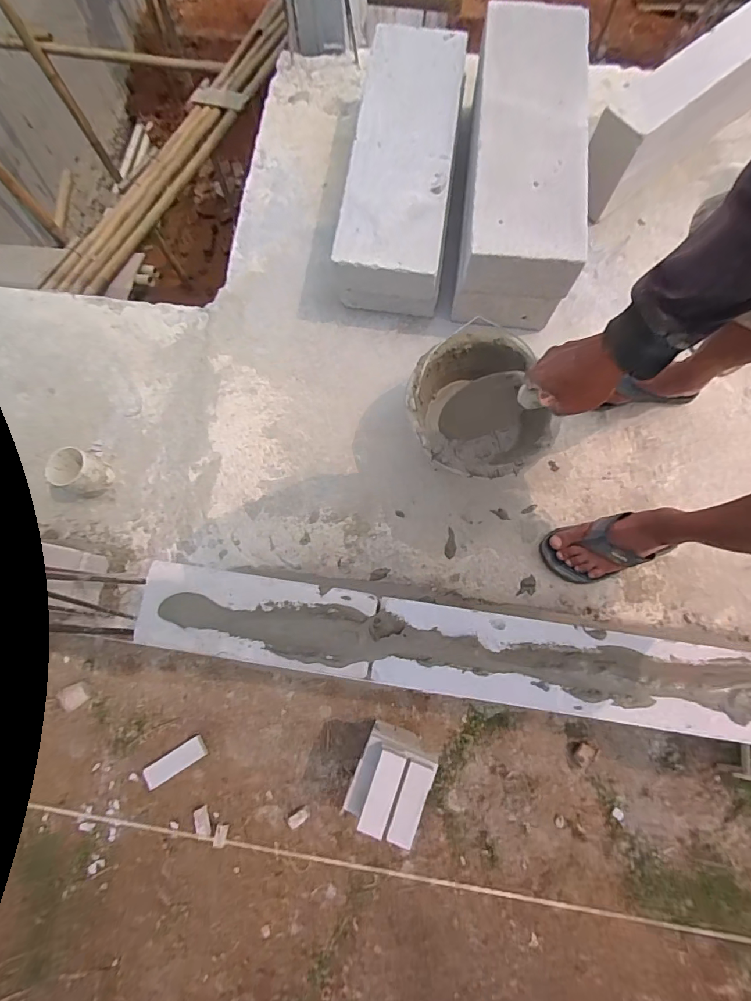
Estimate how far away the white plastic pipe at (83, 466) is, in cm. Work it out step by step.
Opposite edges: (44, 468), (113, 475)
Physical size ≈ 13.6 cm
Apparent size = √((113 − 44)² + (475 − 468)²) = 69 px
Focal length ≈ 450 px
Distance from the camera = focal length × physical size ÷ apparent size = 450 × 13.6 ÷ 69 = 88.7 cm
